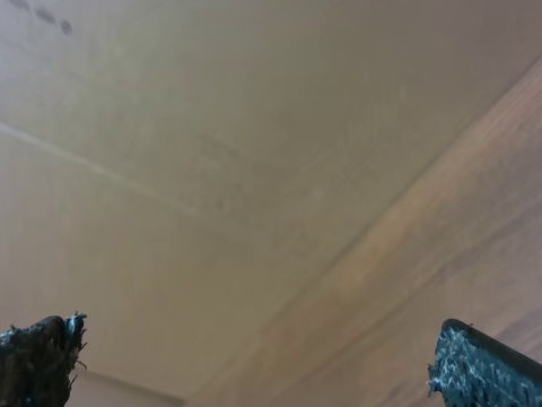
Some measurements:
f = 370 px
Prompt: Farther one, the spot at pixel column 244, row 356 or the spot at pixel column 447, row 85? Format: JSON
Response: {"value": "spot at pixel column 244, row 356"}

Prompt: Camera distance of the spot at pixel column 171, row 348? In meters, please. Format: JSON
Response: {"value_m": 0.872}

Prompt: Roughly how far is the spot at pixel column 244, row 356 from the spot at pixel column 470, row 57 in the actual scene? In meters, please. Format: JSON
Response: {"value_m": 0.724}

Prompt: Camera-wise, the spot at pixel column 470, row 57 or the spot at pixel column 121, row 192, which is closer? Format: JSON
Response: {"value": "spot at pixel column 470, row 57"}

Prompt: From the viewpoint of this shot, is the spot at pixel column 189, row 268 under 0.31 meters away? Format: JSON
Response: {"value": false}

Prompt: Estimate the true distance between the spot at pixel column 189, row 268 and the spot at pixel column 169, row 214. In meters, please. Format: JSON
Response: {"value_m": 0.134}

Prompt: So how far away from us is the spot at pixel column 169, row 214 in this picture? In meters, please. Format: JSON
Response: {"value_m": 0.610}

